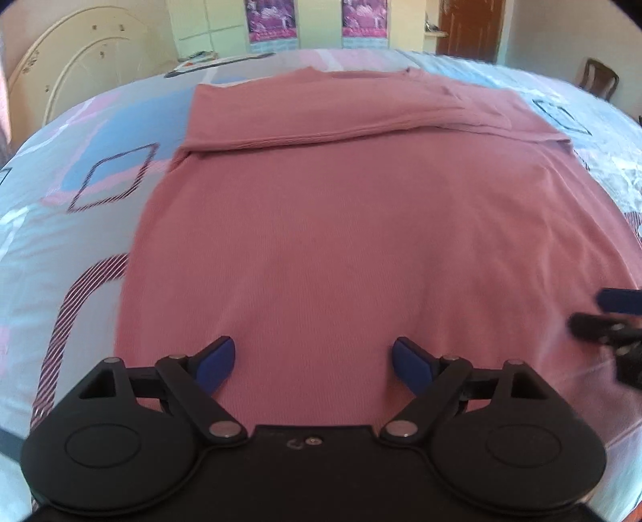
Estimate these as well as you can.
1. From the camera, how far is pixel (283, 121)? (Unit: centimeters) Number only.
28.5
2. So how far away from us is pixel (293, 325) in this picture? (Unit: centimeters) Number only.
15.1
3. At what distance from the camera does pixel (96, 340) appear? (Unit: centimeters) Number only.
14.9
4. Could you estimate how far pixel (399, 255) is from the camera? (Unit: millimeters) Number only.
174
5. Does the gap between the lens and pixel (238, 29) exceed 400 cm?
No
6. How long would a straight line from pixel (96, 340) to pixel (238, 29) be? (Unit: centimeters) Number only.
258.1
